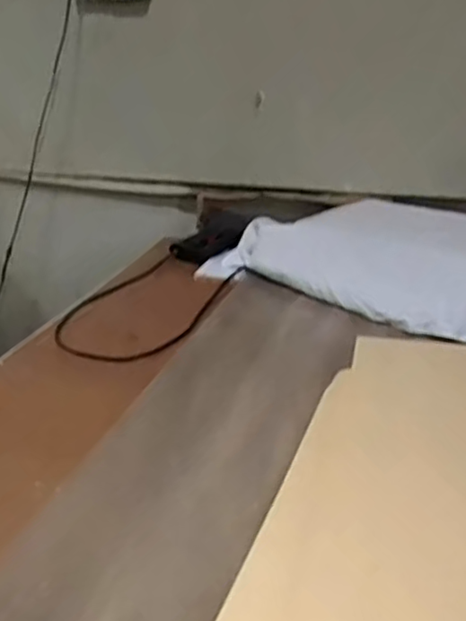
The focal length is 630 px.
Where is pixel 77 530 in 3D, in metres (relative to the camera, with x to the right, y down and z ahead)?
(-0.174, 0.245, 0.659)

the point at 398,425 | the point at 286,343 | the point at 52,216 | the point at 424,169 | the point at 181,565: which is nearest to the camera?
the point at 181,565

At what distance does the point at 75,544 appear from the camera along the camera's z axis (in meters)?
0.640

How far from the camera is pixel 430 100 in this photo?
1.332 m

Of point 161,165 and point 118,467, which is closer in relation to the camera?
point 118,467

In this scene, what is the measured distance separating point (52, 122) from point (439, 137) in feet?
2.831

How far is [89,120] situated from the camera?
156.1 centimetres

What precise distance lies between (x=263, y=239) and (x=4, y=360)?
575 mm

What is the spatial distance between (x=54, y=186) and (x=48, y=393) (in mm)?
858

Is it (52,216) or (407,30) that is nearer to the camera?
(407,30)

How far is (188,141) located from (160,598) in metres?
1.201

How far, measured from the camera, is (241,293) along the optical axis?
1.239m

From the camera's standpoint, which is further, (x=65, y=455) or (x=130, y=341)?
(x=130, y=341)

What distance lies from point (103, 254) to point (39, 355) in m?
0.709

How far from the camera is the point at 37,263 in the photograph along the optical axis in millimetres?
1741

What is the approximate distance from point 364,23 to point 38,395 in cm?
96.0

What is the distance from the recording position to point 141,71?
4.958 ft

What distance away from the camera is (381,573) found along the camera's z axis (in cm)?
81.1

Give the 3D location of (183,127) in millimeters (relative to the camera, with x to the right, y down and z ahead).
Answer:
(-120, -409, 1573)

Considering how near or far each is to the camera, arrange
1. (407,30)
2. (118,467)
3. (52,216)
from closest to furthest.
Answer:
1. (118,467)
2. (407,30)
3. (52,216)

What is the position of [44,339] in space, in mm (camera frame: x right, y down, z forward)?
(-336, 57, 1112)

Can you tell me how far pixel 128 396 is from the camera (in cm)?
89.1

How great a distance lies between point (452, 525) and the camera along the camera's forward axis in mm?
823
